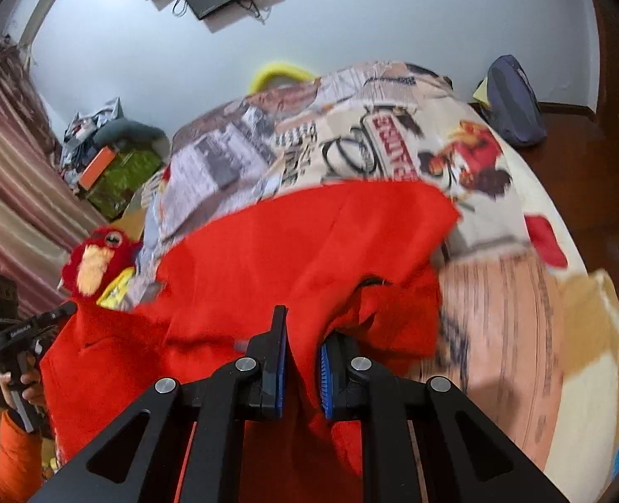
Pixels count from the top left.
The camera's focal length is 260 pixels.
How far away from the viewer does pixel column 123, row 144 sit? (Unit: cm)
117.2 cm
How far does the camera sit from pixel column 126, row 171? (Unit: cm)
123.4 cm
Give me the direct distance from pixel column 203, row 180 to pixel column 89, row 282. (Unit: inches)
17.2 in
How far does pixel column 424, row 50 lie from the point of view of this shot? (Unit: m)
0.868 m
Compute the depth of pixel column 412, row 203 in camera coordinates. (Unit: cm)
24.9 cm
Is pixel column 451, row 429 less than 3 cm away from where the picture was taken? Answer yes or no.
No
